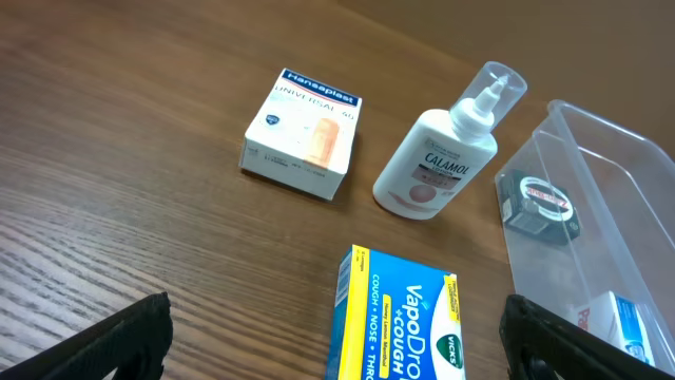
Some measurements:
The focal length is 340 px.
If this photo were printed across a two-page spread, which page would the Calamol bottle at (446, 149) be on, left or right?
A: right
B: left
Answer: A: right
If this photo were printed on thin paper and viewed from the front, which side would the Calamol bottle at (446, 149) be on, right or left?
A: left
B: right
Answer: B: right
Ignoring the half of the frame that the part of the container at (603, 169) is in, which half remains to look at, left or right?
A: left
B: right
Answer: A: left
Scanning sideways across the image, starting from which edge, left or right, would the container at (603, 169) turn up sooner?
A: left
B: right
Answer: B: right
